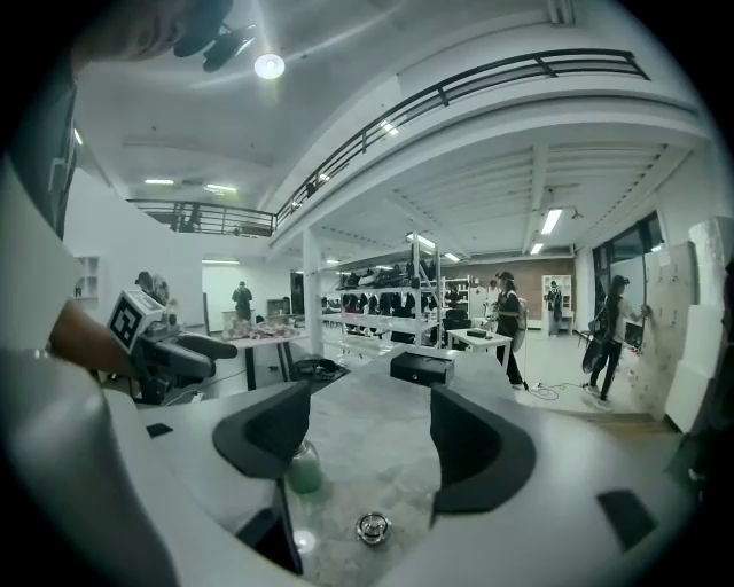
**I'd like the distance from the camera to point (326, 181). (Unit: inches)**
About 114.8 inches.

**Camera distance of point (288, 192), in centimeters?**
About 544.3 centimeters.

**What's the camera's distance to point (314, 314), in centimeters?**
About 310.3 centimeters.

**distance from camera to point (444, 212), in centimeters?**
About 290.9 centimeters.

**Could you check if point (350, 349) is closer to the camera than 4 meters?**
Yes.

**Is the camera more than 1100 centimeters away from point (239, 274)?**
No.

